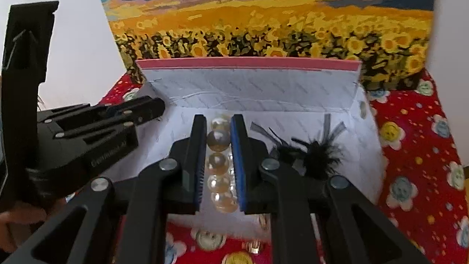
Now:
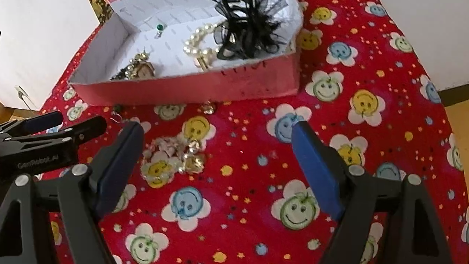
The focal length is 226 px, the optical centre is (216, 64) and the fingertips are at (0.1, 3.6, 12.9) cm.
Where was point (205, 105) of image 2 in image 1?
[250, 242]
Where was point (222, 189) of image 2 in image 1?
out of view
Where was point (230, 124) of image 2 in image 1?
out of view
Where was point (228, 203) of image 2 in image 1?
out of view
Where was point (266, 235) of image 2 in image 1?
out of view
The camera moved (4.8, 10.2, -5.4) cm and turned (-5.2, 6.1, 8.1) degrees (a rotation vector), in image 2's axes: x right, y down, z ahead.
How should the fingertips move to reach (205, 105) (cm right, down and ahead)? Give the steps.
In image 1: (250, 242)
Lens distortion: too large to triangulate
Estimated depth ≈ 23.2 cm
Right of the camera = (x − centre x) × depth / focal length = (205 − 216) × 23.2 / 226 = -1.1 cm
Down from the camera = (y − centre y) × depth / focal length = (105 − 64) × 23.2 / 226 = 4.2 cm
Offset = (right, down, depth) − fingertips = (-1.1, 4.2, 23.2) − (0.1, 3.6, 12.9) = (-1.2, 0.6, 10.3) cm
Between the fingers? no
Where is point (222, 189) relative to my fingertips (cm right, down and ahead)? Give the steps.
In image 1: out of view, so can't triangulate
Estimated depth ≈ 16.3 cm
Right of the camera ≈ 0.5 cm
Down from the camera ≈ 10.1 cm
Offset = (right, down, depth) − fingertips = (0.5, 10.1, 16.3) − (0.1, 3.6, 12.9) = (0.4, 6.5, 3.4) cm
Between the fingers? no
